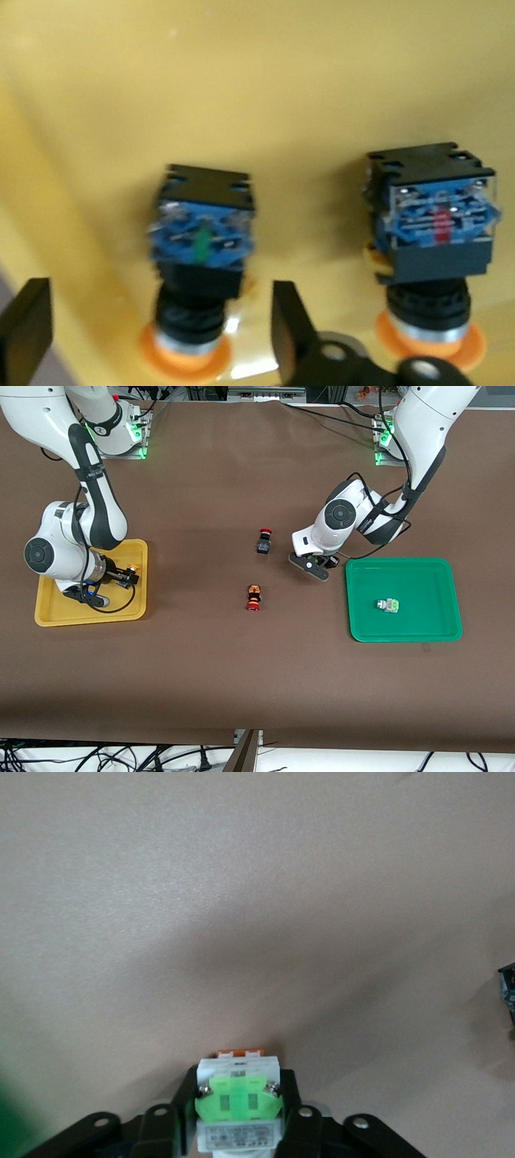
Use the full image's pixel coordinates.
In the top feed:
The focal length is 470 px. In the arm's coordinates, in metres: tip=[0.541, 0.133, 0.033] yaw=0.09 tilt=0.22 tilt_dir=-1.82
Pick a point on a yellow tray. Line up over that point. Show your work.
Yellow tray: pixel (169, 20)
Spot straight below the gripper: (168, 287)
Offset right in the picture ≈ 0.000 m
Offset up in the picture ≈ 0.093 m
Picture right, in the arm's axes = (cos(yaw), sin(yaw)) = (cos(0.09), sin(0.09)) = (0.996, 0.090)
Picture up, in the arm's axes = (-sin(yaw), cos(yaw)) = (-0.090, 0.996)
Move = offset right * picture right + offset up * picture up = 0.000 * (0.996, 0.090) + 0.093 * (-0.090, 0.996) = (-0.008, 0.093) m
New position = tip + move = (0.541, 0.133) + (-0.008, 0.093) = (0.533, 0.226) m
Length of the move = sqrt((-0.008)^2 + 0.093^2) = 0.093 m
Lined up to begin with (within 0.02 m)? 0.093 >= 0.02, so no
